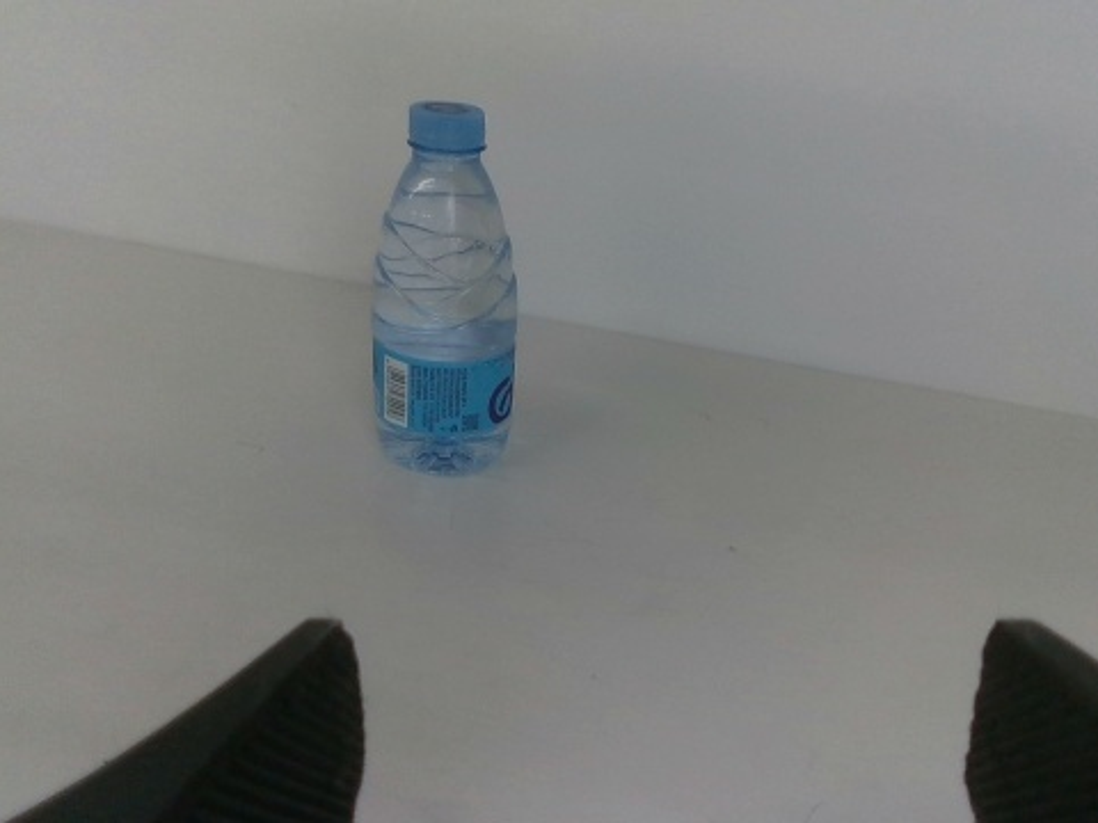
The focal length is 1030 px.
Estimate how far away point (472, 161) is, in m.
0.434
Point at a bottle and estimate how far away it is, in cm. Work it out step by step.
Pixel: (444, 307)
Opposite edges: (443, 104), (443, 474)
Size in the image = 474 − 104 = 370 px
Physical size ≈ 16.5 cm
Distance from the camera = focal length × physical size ÷ size in the image = 1030 × 16.5 ÷ 370 = 45.9 cm
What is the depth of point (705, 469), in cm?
52.1
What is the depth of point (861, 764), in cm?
35.2
